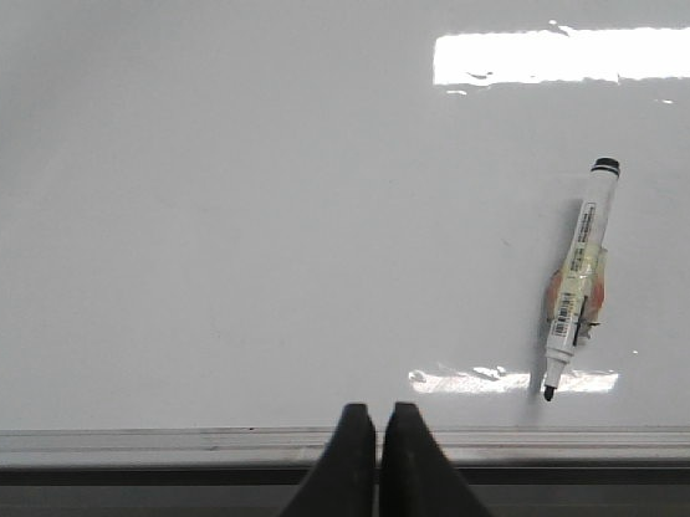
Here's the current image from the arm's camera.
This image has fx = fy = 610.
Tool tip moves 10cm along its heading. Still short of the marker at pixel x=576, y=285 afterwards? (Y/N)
Y.
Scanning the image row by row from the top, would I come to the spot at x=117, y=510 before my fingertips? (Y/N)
N.
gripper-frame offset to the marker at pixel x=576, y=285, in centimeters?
Move the gripper 10.7cm right, 4.8cm down and 20.4cm forward.
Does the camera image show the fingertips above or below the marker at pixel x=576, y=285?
The fingertips appear below the marker at pixel x=576, y=285 in the camera image.
